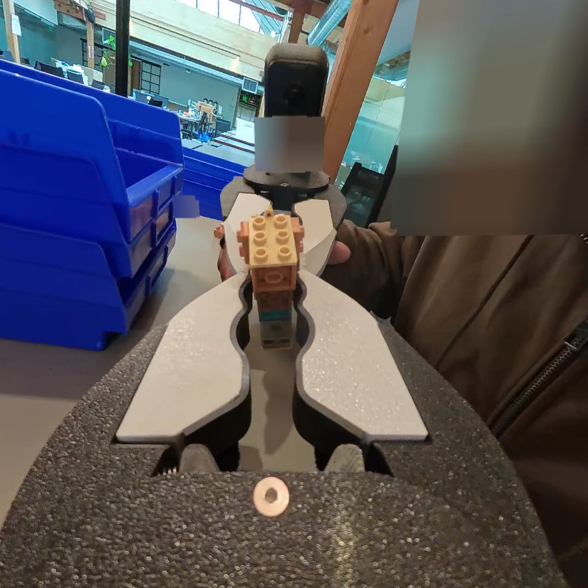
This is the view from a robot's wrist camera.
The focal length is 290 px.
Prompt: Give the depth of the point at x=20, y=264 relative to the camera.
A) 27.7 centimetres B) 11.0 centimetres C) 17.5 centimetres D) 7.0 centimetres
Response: C

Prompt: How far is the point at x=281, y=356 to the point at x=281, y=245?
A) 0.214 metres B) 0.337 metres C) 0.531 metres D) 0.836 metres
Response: A

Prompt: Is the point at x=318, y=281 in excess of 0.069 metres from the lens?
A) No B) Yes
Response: B

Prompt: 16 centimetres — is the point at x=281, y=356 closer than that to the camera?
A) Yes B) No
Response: B

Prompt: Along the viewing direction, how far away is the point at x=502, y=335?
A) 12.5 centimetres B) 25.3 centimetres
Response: B

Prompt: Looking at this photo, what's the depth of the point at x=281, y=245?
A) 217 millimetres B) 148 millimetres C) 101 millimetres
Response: C

